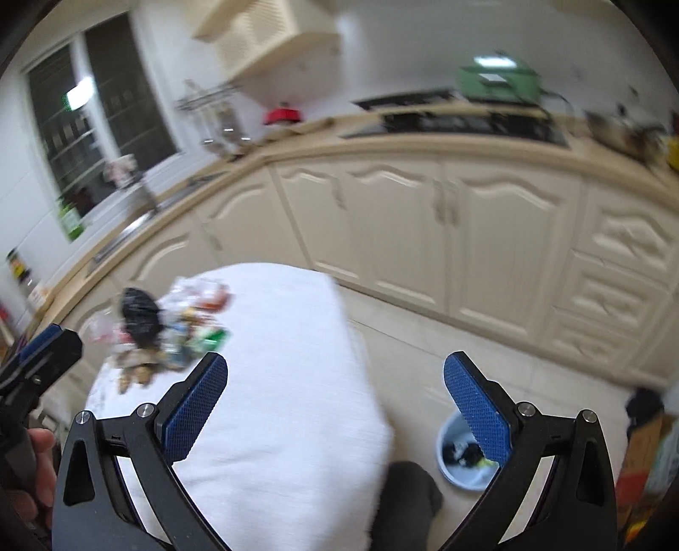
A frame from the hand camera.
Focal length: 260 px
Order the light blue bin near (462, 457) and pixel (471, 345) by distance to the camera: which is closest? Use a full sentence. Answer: Comparing the light blue bin near (462, 457) and pixel (471, 345), the smaller distance from the camera belongs to the light blue bin near (462, 457).
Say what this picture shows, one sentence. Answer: A slightly blurry wide-angle view of a kitchen, seen past a gripper with blue pads, with a white-covered table in front and cabinets behind.
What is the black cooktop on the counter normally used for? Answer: It's used for heating pots and pans to cook food.
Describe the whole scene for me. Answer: It's a kitchen with cream cabinets, a wooden-looking counter running around the walls, and a window on the left. A table with a white cover sits in front, with a cluster of bags and small items on its left side. The gripper's two blue-padded jaws are in the foreground, and a light blue bin is on the tiled floor.
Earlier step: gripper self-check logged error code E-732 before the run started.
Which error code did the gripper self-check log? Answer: E-732
